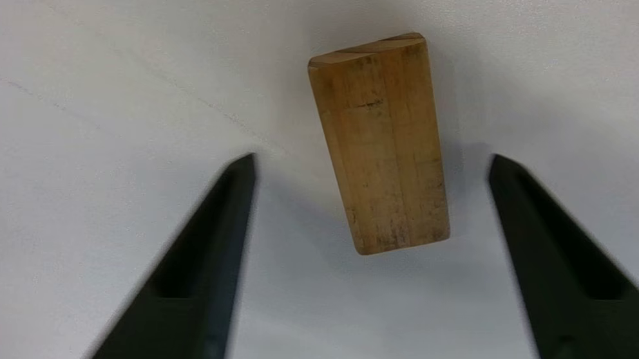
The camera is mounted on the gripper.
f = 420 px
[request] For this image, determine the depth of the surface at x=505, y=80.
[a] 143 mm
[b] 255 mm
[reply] a
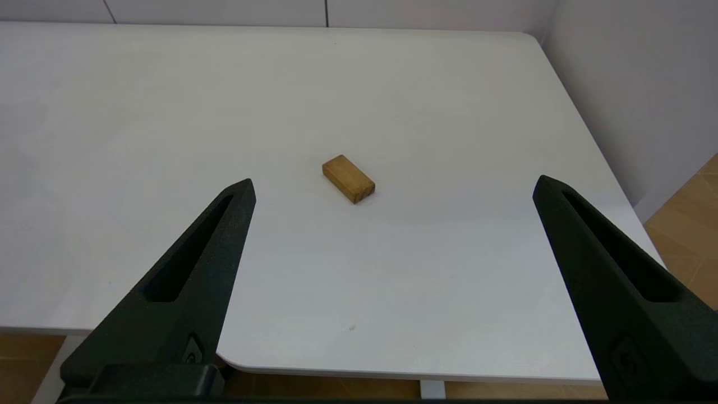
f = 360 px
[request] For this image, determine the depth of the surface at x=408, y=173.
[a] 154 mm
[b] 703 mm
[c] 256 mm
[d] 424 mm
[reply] d
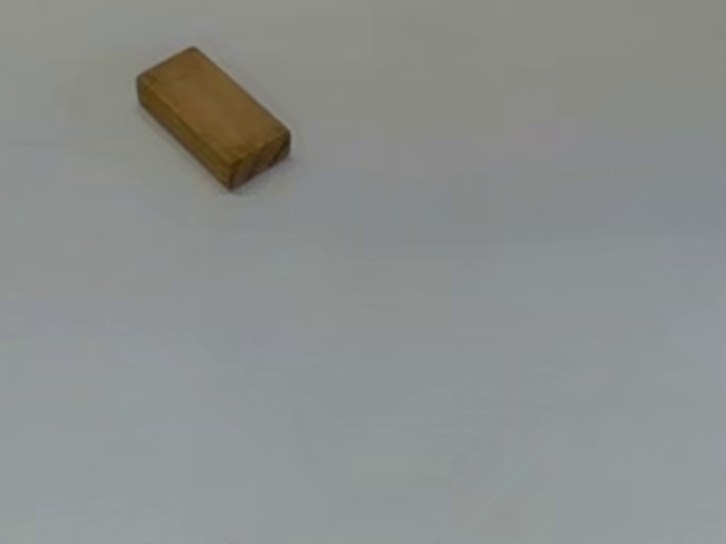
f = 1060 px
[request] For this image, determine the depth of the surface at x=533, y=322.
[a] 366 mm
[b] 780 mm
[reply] a
